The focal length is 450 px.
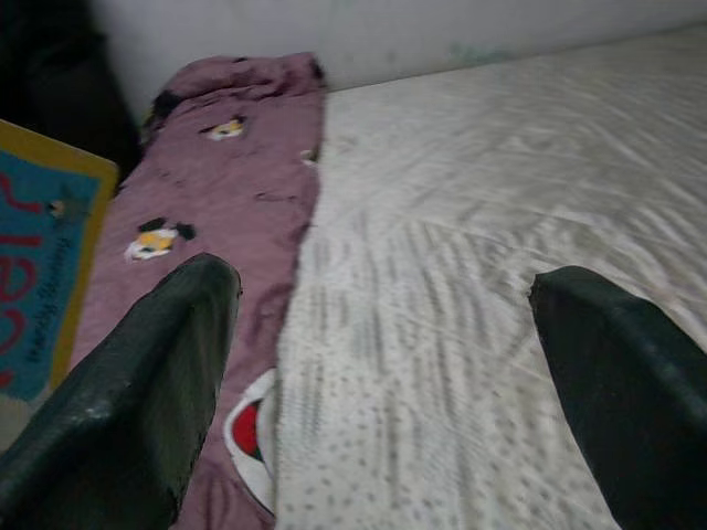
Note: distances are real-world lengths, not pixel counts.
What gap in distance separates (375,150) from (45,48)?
0.739 meters

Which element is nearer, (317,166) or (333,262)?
(333,262)

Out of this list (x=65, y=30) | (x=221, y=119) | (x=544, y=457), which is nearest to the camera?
(x=544, y=457)

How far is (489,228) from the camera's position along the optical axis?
0.684 m

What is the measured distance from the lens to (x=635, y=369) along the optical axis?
6.7 centimetres

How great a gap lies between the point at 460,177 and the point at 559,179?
0.548ft

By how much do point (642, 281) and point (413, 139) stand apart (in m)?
0.571

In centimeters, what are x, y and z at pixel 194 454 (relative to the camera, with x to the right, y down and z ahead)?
(-2.9, 3.5, 8.0)

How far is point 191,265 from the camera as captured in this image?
8.8cm

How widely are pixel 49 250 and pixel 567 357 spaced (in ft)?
0.835

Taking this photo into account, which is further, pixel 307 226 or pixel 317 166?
pixel 317 166

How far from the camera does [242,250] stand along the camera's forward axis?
0.695m

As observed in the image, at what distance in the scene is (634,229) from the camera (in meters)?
0.624

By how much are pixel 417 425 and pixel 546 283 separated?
38.8 centimetres

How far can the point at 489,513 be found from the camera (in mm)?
373

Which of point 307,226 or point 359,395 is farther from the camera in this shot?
point 307,226

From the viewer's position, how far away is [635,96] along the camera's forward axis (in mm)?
963

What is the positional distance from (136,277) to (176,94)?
2.607 feet

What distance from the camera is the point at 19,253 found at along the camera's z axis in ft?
0.732

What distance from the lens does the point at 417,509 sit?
38.6cm

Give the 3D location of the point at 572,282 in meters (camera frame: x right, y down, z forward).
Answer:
(0.043, 0.004, 0.089)

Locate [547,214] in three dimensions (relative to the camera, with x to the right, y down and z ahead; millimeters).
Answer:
(293, -69, 683)

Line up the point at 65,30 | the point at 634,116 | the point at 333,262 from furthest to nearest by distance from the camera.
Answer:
the point at 65,30, the point at 634,116, the point at 333,262
